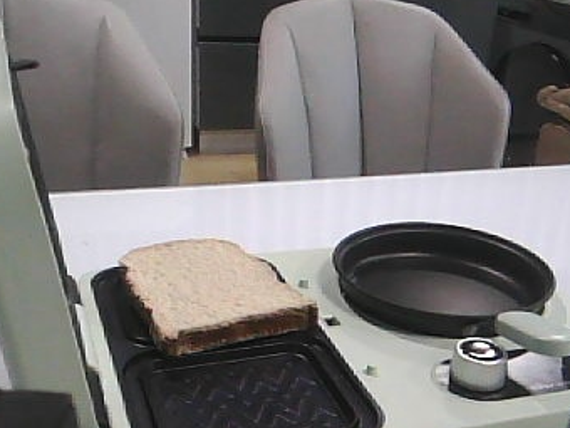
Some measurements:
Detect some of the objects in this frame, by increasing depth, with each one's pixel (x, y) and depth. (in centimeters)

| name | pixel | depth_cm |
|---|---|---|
| bread slice | [198, 294] | 54.3 |
| black frying pan | [436, 279] | 64.6 |

